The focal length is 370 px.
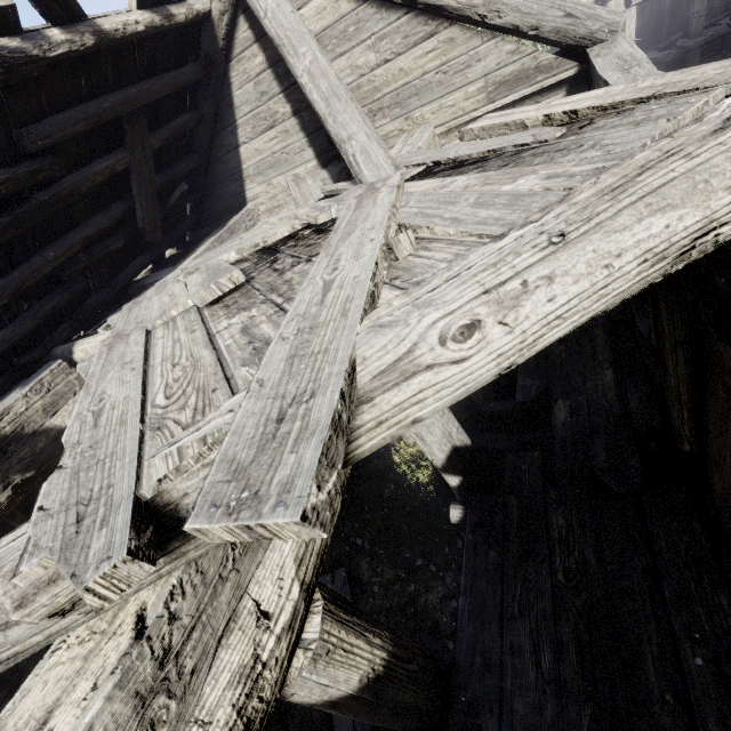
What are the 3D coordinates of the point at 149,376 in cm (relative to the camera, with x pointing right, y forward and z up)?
(-116, 195, -6)

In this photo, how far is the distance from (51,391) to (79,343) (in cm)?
66

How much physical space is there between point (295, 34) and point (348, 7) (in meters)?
1.84

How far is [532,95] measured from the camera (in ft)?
17.2

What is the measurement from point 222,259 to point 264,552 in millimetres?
2881

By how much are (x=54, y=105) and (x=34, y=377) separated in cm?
310

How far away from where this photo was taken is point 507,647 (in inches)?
124

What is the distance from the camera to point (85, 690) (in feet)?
3.82

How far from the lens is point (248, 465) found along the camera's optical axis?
38.6 inches

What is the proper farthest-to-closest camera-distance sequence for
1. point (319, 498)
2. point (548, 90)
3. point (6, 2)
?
1. point (548, 90)
2. point (6, 2)
3. point (319, 498)

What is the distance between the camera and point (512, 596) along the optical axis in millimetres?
3389

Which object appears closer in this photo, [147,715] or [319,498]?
[319,498]

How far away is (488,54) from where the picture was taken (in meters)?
5.01

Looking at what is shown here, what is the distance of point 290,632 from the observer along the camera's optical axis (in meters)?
1.70

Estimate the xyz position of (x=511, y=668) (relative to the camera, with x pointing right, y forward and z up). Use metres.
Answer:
(1.21, 3.04, -2.52)

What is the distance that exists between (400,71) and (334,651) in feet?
22.6

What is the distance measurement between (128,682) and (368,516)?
6.35m

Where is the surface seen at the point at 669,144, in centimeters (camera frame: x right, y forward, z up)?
(101, 121, 73)

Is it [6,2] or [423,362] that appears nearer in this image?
[423,362]

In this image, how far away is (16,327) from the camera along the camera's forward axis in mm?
4906

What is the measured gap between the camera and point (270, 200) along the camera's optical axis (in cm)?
734

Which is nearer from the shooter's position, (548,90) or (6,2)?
(6,2)

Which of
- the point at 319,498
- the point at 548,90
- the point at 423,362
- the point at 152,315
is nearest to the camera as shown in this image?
the point at 319,498
